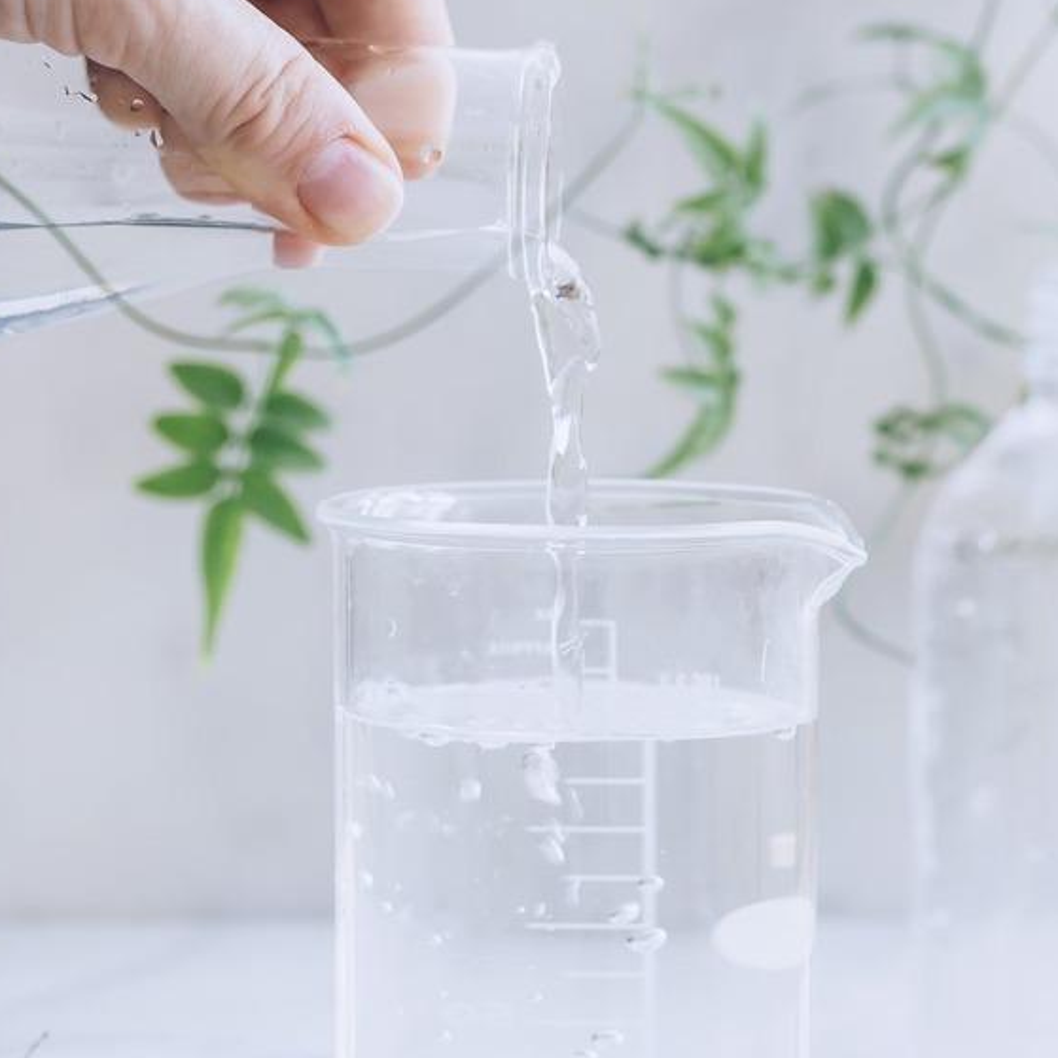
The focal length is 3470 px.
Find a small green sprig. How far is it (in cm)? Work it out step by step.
Pixel: (243, 440)
Edges: (207, 652), (273, 294)
Size in the image = sqrt((273 - 207)^2 + (652 - 294)^2) = 364 px
True size ≈ 5.8 cm
Distance from the camera = focal length * true size / size in the image = 3470 * 5.8 / 364 = 55.3 cm
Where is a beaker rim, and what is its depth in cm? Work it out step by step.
Pixel: (606, 521)
Edges: (318, 508), (848, 521)
Size in the image = sqrt((848 - 318)^2 + (521 - 508)^2) = 530 px
True size ≈ 7.1 cm
Distance from the camera = focal length * true size / size in the image = 3470 * 7.1 / 530 = 46.5 cm
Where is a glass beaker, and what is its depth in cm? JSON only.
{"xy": [581, 835], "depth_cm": 43.2}
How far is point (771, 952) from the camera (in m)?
0.439
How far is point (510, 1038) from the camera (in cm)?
42.8
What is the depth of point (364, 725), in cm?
44.5
